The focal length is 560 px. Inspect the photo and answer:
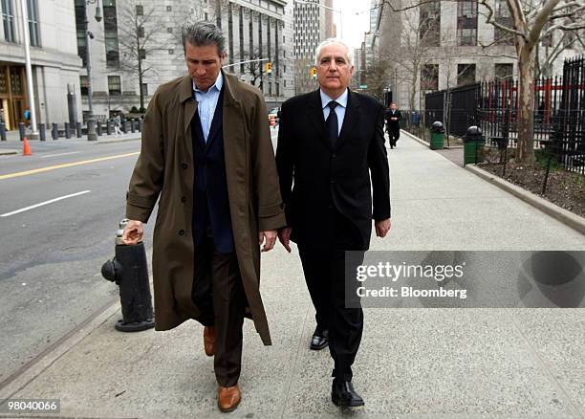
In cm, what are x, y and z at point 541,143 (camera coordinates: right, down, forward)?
(600, -160, 1355)

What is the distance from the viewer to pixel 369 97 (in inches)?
133

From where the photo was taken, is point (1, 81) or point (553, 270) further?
point (1, 81)

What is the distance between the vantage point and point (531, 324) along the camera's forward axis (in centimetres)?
432

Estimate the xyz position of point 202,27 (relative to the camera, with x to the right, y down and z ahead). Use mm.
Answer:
(-479, -965, 2982)

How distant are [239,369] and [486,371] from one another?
1574 millimetres

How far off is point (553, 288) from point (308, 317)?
7.41 feet

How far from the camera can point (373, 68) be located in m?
62.9

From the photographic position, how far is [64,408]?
3.23 meters

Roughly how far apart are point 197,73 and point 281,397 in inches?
75.4

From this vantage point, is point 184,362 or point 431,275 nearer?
point 184,362

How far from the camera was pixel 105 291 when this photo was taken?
5746 millimetres

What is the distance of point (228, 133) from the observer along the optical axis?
3090 millimetres

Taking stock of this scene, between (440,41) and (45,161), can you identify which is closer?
(45,161)

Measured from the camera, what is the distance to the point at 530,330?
422 cm

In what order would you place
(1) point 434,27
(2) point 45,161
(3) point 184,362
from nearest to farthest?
(3) point 184,362 → (2) point 45,161 → (1) point 434,27

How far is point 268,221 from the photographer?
322 centimetres

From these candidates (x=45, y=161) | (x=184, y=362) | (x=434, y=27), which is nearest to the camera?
(x=184, y=362)

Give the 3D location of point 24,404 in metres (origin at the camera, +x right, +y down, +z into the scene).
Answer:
(-1.56, 1.13, 3.27)

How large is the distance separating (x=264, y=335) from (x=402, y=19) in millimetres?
49600

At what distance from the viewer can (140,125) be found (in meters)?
50.1

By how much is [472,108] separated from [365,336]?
20460 millimetres

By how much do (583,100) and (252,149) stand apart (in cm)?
1046
